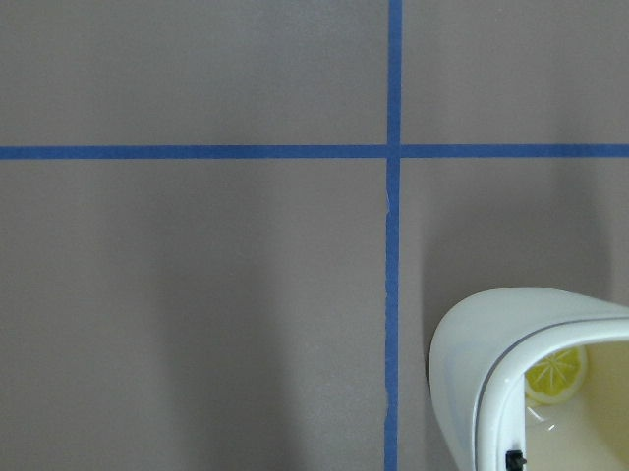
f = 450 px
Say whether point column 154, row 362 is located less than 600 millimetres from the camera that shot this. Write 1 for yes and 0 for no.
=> 1
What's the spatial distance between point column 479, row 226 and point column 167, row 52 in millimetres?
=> 267 millimetres
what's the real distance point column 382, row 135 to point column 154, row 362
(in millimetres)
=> 246 millimetres
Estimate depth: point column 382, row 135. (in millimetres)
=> 340 millimetres
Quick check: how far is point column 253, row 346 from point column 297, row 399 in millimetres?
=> 54 millimetres
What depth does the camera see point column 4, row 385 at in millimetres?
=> 353 millimetres
